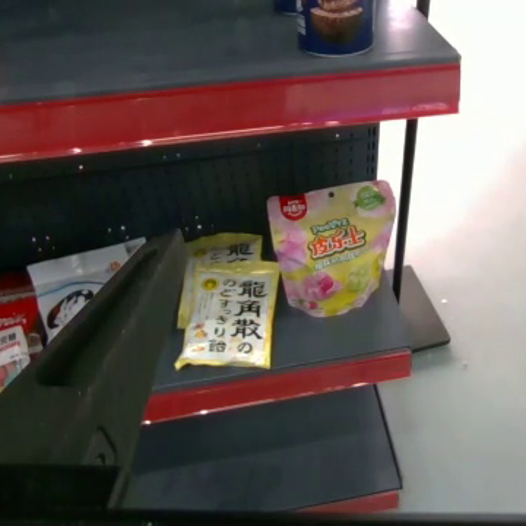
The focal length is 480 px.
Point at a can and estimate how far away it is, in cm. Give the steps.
Pixel: (336, 34)
Endpoints: (298, 28), (373, 28)
Size in pixels = 373 - 298 = 75 px
True size ≈ 6.1 cm
Depth = focal length * true size / size in pixels = 480 * 6.1 / 75 = 39.0 cm
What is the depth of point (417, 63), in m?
0.386
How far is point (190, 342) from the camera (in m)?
0.685
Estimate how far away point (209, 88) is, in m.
0.364
